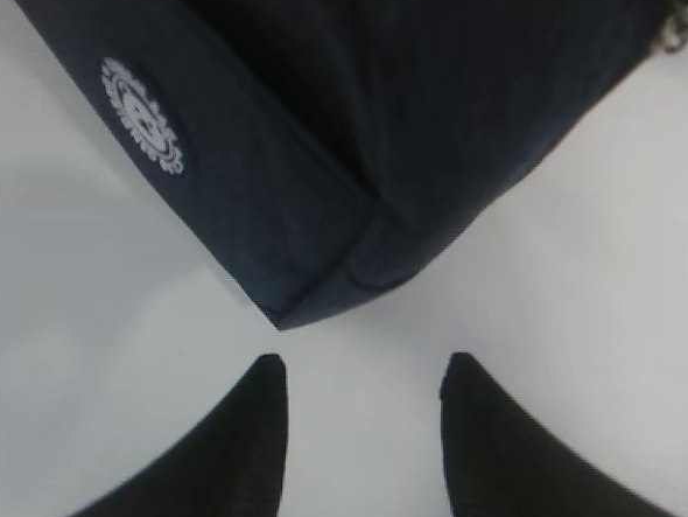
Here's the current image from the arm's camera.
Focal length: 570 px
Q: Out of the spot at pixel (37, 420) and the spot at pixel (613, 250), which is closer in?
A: spot at pixel (37, 420)
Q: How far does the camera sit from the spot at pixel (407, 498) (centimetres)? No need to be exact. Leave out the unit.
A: 22
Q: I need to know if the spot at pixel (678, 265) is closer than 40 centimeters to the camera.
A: yes
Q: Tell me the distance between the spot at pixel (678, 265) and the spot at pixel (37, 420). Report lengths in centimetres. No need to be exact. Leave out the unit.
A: 26
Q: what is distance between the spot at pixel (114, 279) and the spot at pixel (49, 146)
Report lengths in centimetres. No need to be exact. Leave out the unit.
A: 6
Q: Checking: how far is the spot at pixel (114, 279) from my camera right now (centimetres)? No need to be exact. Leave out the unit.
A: 22
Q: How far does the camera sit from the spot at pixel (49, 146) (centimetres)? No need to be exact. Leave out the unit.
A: 22
